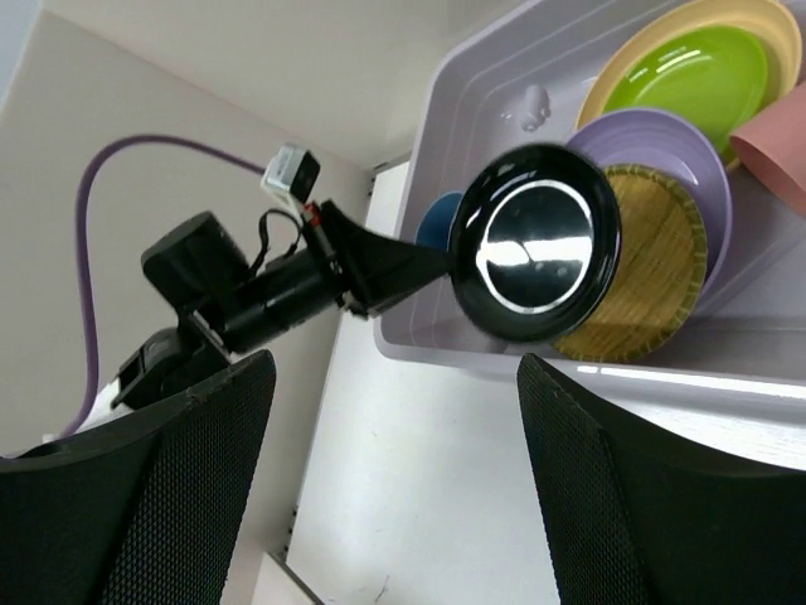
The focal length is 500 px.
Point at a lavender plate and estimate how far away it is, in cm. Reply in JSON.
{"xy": [656, 139], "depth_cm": 40.5}
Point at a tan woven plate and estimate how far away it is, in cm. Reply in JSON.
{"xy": [650, 299], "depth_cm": 40.1}
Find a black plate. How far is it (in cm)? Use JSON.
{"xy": [535, 233], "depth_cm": 35.5}
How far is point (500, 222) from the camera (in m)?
0.384
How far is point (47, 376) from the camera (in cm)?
68.0
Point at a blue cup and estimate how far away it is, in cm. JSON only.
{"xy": [435, 227], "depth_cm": 52.0}
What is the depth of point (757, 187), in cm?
38.5
